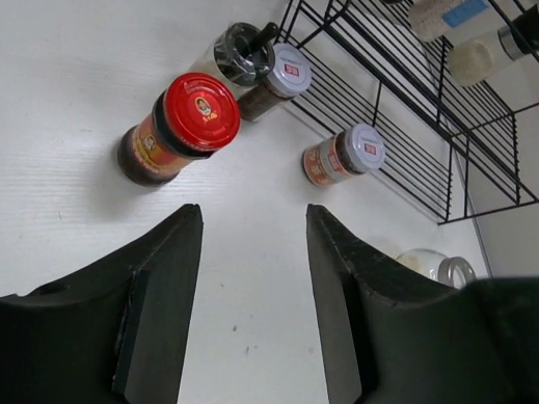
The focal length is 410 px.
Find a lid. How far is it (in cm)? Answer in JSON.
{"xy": [200, 109], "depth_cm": 31.3}
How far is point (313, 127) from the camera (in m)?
0.590
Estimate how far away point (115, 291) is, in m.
0.073
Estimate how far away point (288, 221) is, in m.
0.510
